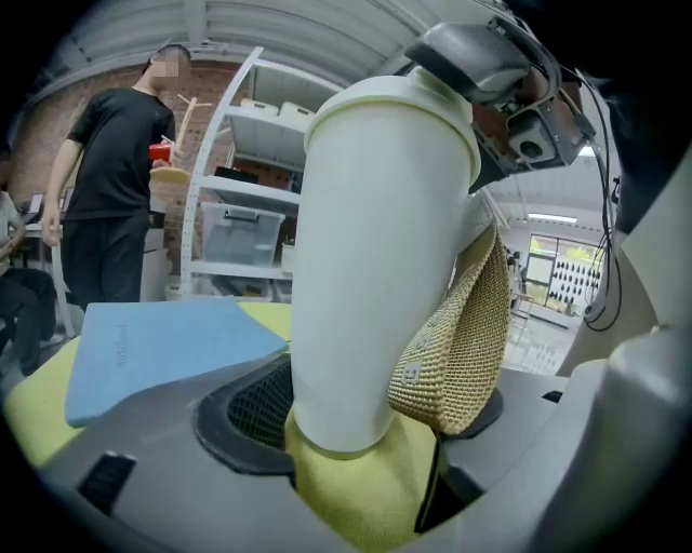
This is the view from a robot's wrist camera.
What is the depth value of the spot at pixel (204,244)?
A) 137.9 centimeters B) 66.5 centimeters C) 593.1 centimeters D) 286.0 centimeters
B

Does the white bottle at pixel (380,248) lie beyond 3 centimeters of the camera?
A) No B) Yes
B

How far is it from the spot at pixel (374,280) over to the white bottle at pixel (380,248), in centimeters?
0.9 centimeters

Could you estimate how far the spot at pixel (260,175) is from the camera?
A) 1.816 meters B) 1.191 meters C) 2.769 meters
B

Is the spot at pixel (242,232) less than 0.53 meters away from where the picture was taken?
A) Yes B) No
B

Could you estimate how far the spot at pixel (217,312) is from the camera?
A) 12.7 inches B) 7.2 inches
B

